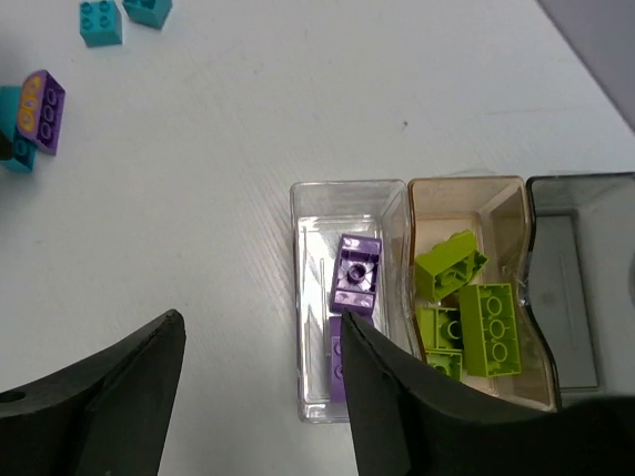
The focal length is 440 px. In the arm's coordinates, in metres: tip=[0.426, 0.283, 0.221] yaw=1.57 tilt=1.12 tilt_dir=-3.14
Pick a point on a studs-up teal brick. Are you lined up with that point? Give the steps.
Studs-up teal brick: pixel (100, 17)
Spot straight below the gripper: (274, 351)
Error right in the image: about -0.156 m
Error up in the image: about 0.289 m
Image right, in the arm's axes = (cos(yaw), sin(yaw)) = (cos(1.57), sin(1.57)) = (0.001, 1.000)
Image up, in the arm's axes = (-sin(yaw), cos(yaw)) = (-1.000, 0.001)
Move = error right * image right + error up * image up = -0.156 * (0.001, 1.000) + 0.289 * (-1.000, 0.001) = (-0.289, -0.156) m
Goal = tip + move = (0.426, 0.283) + (-0.289, -0.156) = (0.137, 0.127) m
Length of the move = sqrt((-0.289)^2 + (-0.156)^2) = 0.328 m
Lined up (within 0.02 m)? 0.328 >= 0.02, so no
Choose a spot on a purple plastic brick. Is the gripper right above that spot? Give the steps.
Purple plastic brick: pixel (39, 121)
Spot straight below the gripper: (274, 351)
Error right in the image: about -0.200 m
Error up in the image: about 0.189 m
Image right, in the arm's axes = (cos(yaw), sin(yaw)) = (cos(1.57), sin(1.57)) = (0.001, 1.000)
Image up, in the arm's axes = (-sin(yaw), cos(yaw)) = (-1.000, 0.001)
Move = error right * image right + error up * image up = -0.200 * (0.001, 1.000) + 0.189 * (-1.000, 0.001) = (-0.189, -0.200) m
Goal = tip + move = (0.426, 0.283) + (-0.189, -0.200) = (0.237, 0.083) m
Length of the move = sqrt((-0.189)^2 + (-0.200)^2) = 0.275 m
Lined up (within 0.02 m)? 0.275 >= 0.02, so no
